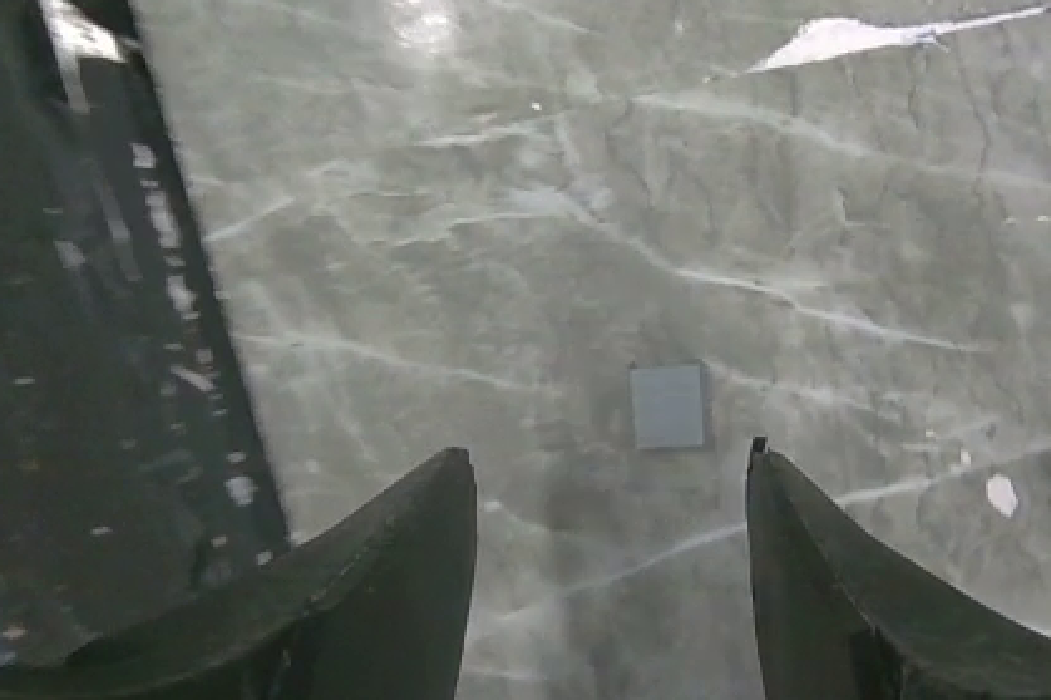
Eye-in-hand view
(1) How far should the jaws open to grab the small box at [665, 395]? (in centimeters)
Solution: Approx. 1.3 centimeters.
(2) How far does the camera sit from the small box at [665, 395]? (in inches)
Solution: Approx. 6.8 inches.
